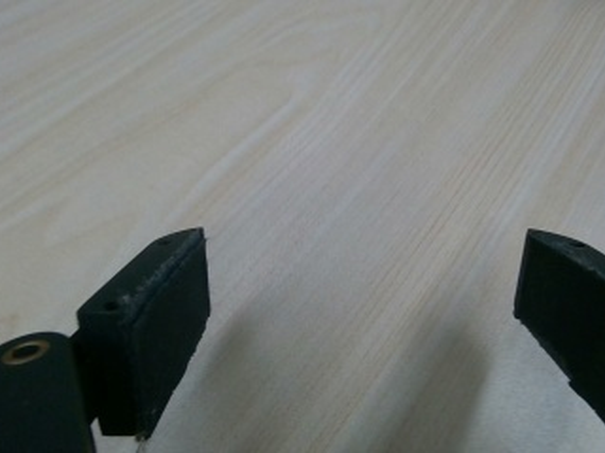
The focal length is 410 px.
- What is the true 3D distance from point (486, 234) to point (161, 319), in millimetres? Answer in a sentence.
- Measured point to point, point (486, 234) and point (161, 319) are 100 mm apart.
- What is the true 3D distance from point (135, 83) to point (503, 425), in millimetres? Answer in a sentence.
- Measured point to point, point (135, 83) and point (503, 425) are 170 mm apart.
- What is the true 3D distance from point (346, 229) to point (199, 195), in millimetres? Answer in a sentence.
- Measured point to point, point (346, 229) and point (199, 195) are 50 mm apart.
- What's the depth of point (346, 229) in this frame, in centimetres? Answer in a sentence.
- The range from the camera to point (346, 229) is 12.9 cm.
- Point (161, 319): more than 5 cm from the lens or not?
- Yes
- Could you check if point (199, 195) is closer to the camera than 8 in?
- Yes
